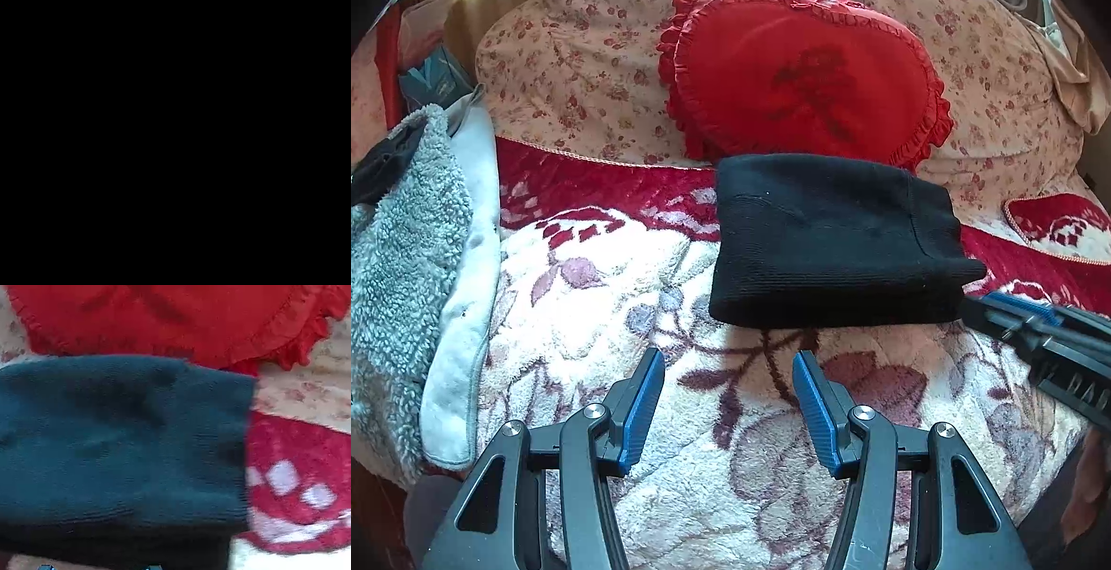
Depth reading at the pants at (92, 464)? (in centimeters)
18.2 cm
What is the depth value of the point at (290, 445)? (in centimeters)
25.5 cm
Which one is less deep in the scene, the point at (154, 354) or the point at (340, 478)?
the point at (340, 478)
I need to know: is the point at (143, 310) over 74 cm from the camera? Yes or no?
no
Camera distance of the point at (181, 290)? (in centimeters)
31.9 cm
